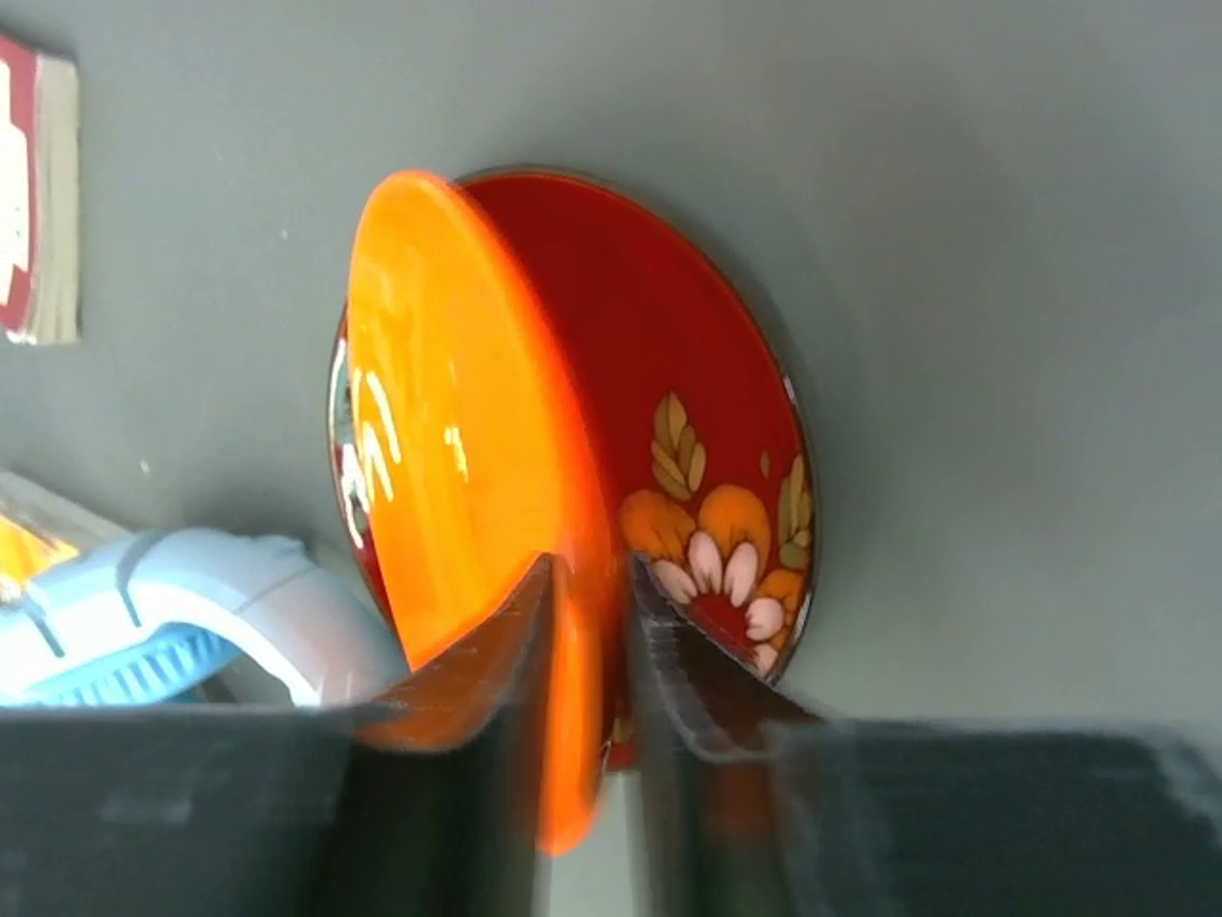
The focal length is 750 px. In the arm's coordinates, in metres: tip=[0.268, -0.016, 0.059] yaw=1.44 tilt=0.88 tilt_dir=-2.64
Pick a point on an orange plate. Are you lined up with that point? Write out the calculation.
Orange plate: pixel (472, 447)
Going straight down, the gripper lands at: (688, 523)
Offset right in the picture ~ -0.048 m
Offset up in the picture ~ 0.017 m
Picture right, in the arm's axes = (cos(yaw), sin(yaw)) = (cos(1.44), sin(1.44)) = (0.130, 0.991)
Picture up, in the arm's axes = (-sin(yaw), cos(yaw)) = (-0.991, 0.130)
Move = offset right * picture right + offset up * picture up = -0.048 * (0.130, 0.991) + 0.017 * (-0.991, 0.130) = (-0.023, -0.045) m
New position = tip + move = (0.268, -0.016) + (-0.023, -0.045) = (0.245, -0.061) m
Distance to move = sqrt((-0.023)**2 + (-0.045)**2) = 0.051 m
Lined up (within 0.02 m)? 0.051 >= 0.02, so no
